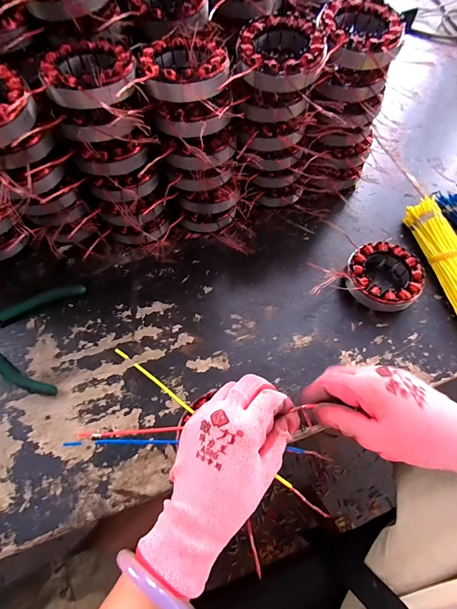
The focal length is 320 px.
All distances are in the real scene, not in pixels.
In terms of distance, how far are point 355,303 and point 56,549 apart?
0.901 m

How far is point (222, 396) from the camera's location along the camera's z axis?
272 millimetres

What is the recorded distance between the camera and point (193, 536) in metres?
0.222

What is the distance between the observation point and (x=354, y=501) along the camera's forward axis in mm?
788

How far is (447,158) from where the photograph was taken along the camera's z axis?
0.513 m

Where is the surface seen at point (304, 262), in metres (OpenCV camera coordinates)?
(0.102, -0.056, 0.432)

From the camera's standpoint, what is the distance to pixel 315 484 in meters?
0.795

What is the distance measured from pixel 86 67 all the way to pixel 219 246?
0.232 metres

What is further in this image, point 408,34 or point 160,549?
point 408,34

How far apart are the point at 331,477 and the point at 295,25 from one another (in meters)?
0.875

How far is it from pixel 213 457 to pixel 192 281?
223 millimetres

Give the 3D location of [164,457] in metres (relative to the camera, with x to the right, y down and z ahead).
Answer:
(-0.062, 0.147, 0.309)

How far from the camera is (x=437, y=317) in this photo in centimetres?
39.2

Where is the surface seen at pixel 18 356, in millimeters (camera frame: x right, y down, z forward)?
(-231, 57, 355)

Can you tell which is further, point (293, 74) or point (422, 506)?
point (422, 506)

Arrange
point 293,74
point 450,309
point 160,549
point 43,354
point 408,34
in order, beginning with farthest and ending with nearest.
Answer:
point 408,34
point 450,309
point 43,354
point 293,74
point 160,549

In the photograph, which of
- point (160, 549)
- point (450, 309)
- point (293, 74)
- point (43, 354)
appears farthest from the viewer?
point (450, 309)

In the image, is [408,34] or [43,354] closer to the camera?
[43,354]

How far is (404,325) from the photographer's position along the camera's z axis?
1.268ft

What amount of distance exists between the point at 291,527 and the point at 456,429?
0.680 metres

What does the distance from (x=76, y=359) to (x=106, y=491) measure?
0.137m

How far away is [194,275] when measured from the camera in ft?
1.349

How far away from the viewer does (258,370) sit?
0.351 meters
